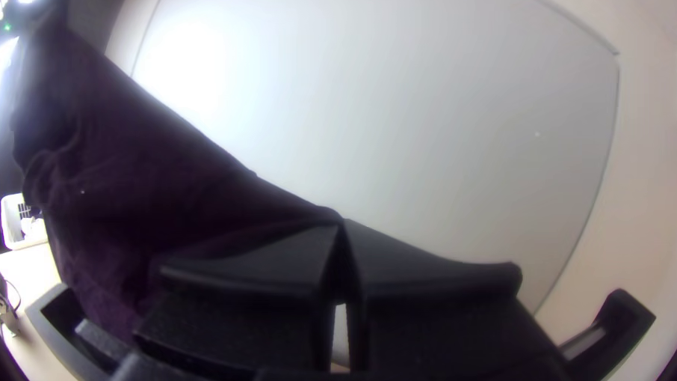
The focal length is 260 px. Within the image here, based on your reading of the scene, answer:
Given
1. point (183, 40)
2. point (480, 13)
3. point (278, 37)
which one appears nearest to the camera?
point (480, 13)

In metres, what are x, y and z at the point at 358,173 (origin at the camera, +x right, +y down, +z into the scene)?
(0.049, -0.042, 0.635)

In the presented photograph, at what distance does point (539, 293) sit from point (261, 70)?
108.3cm

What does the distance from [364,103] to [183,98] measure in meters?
0.645

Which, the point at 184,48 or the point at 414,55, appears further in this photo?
the point at 184,48

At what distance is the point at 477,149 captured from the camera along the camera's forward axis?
55.5 centimetres

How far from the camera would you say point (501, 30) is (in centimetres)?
47.0

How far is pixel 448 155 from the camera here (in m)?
0.575

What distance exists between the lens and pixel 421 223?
0.619 m

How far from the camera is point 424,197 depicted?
0.607 m

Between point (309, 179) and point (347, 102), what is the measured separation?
219 millimetres

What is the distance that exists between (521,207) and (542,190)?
8.1cm

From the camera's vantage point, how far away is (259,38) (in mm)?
639

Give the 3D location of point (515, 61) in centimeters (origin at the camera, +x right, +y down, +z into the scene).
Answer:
(45.9, -31.7, 48.0)

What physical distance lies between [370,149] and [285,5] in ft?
1.634

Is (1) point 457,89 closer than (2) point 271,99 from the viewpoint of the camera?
Yes

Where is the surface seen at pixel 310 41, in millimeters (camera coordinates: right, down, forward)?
(-78, -397, 605)

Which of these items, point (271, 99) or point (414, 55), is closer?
point (414, 55)

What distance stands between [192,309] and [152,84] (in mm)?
1152

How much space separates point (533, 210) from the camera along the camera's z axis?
1.777 ft

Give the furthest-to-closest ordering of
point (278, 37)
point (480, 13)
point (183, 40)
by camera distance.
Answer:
1. point (183, 40)
2. point (278, 37)
3. point (480, 13)

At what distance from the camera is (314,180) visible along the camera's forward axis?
0.664 meters

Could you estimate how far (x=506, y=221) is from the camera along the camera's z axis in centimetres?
56.6
